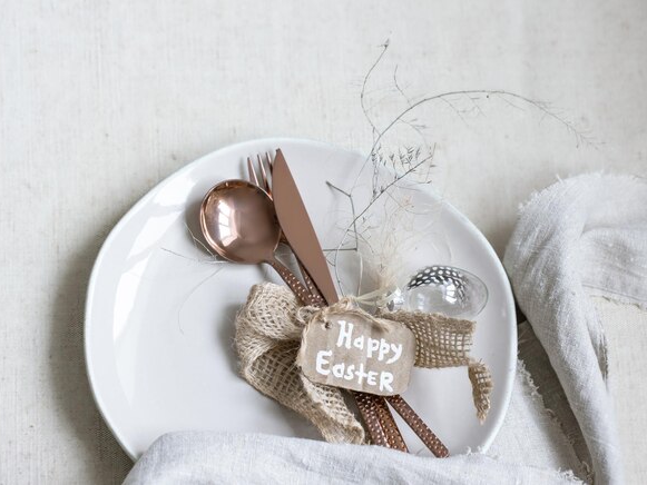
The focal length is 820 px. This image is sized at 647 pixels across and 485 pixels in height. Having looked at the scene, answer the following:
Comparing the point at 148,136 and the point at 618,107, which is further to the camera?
the point at 618,107

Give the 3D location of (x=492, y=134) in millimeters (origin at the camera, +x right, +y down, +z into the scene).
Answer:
(158, -101, 768)

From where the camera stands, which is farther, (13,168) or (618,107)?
(618,107)

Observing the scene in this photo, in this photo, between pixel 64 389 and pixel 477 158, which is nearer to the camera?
pixel 64 389

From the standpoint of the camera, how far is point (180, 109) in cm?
70

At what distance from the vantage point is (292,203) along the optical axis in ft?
2.14

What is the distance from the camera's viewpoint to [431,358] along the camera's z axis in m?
0.62

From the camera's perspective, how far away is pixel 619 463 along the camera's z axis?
2.21ft

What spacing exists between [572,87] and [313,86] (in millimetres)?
260

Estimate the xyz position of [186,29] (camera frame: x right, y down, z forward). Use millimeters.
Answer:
(-119, -185, 710)

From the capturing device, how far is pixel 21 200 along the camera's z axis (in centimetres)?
65

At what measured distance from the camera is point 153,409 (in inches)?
24.0

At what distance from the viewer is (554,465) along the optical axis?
27.3 inches

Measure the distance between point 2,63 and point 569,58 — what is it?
521 mm

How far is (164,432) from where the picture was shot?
607mm

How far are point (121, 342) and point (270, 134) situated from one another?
0.73ft

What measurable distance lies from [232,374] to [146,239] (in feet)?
0.40

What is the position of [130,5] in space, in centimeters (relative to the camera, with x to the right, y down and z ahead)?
(-16, -20, 70)

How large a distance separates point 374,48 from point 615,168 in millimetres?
262

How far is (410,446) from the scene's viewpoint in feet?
2.09

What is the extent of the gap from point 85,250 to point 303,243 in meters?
0.17
